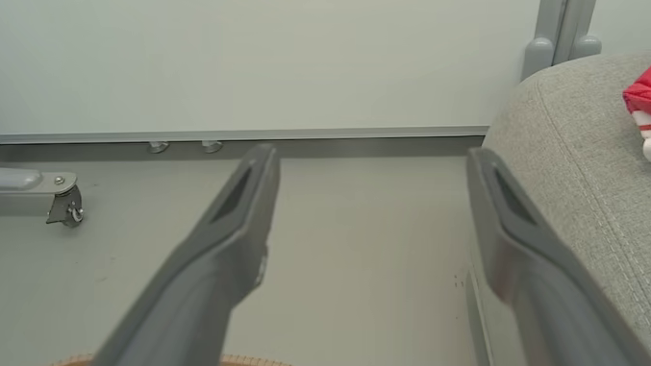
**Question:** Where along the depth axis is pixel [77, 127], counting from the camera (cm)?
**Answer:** around 89.6 cm

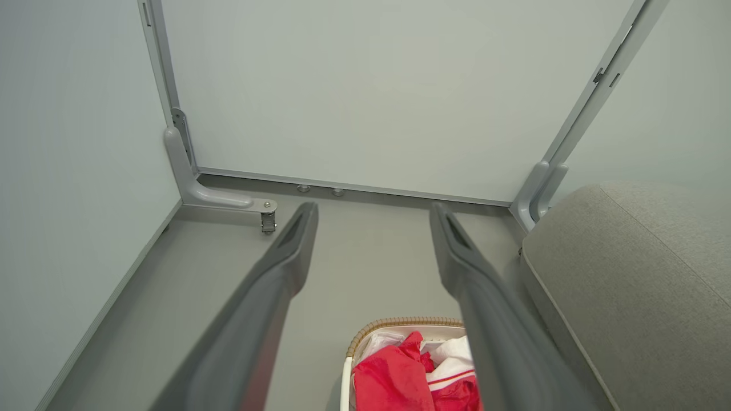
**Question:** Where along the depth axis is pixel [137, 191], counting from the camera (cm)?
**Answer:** around 49.4 cm

